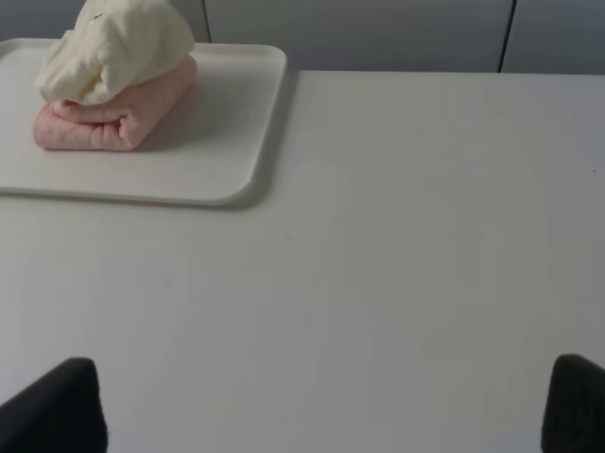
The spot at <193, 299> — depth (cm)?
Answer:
44 cm
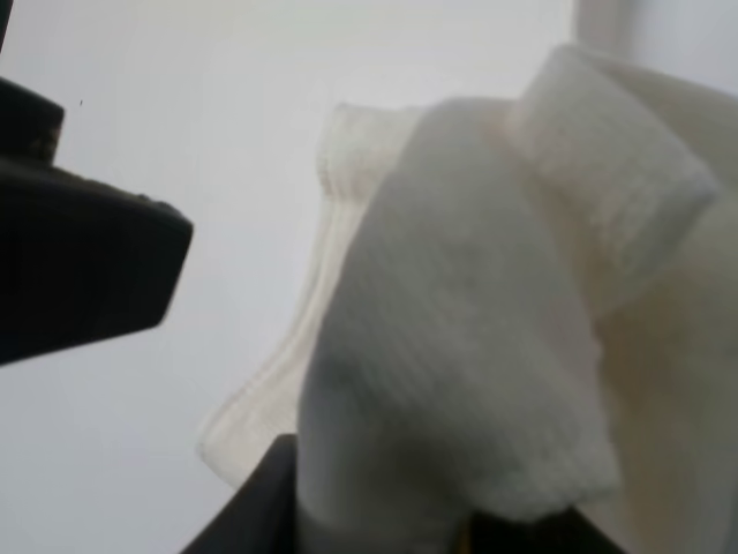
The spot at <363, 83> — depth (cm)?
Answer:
24 cm
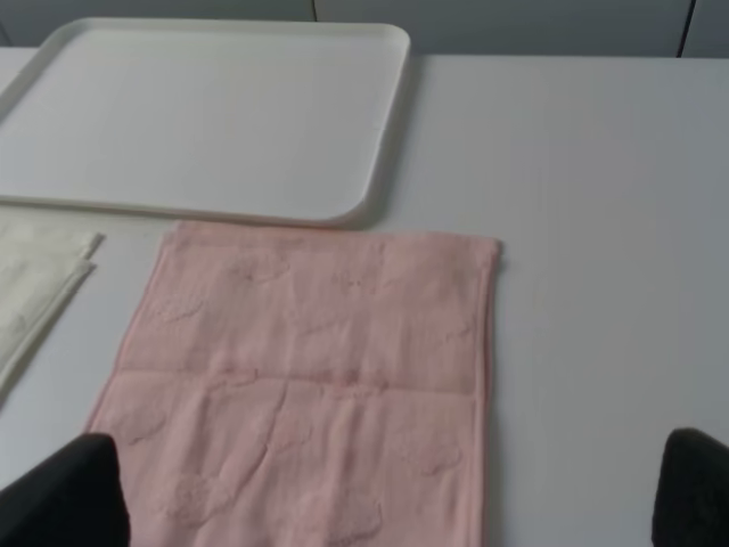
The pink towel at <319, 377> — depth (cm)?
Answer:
42 cm
